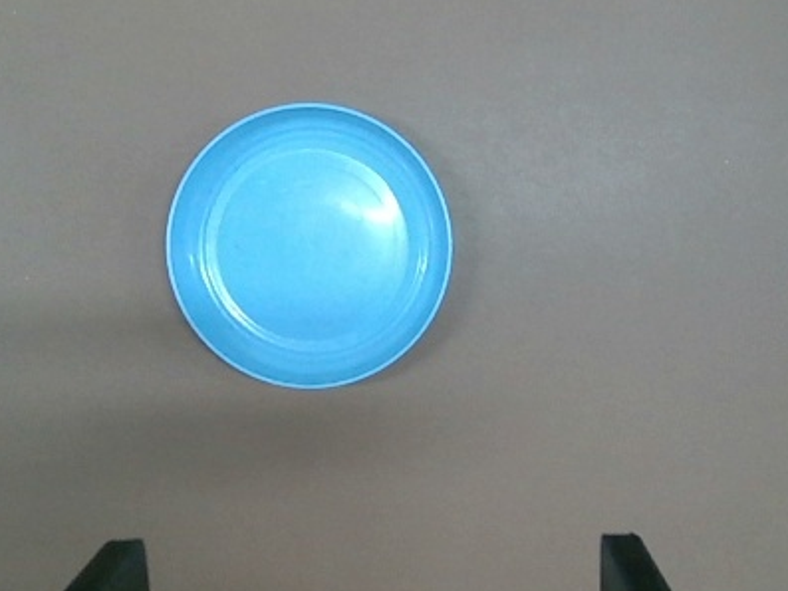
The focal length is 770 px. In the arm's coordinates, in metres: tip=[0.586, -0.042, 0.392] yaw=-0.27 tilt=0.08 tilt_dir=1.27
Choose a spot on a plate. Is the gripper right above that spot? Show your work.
Plate: pixel (308, 238)
Going straight down, the gripper lands at: (404, 336)
Offset right in the image ≈ -0.067 m
Offset up in the image ≈ 0.070 m
Image right, in the arm's axes = (cos(yaw), sin(yaw)) = (cos(-0.27), sin(-0.27)) = (0.964, -0.267)
Image up, in the arm's axes = (-sin(yaw), cos(yaw)) = (0.267, 0.964)
Move = offset right × image right + offset up × image up = -0.067 × (0.964, -0.267) + 0.070 × (0.267, 0.964) = (-0.046, 0.085) m
New position = tip + move = (0.586, -0.042) + (-0.046, 0.085) = (0.540, 0.043) m
Distance to move = √((-0.046)² + 0.085²) = 0.097 m
Lined up (within 0.02 m)? 0.097 ≥ 0.02, so no
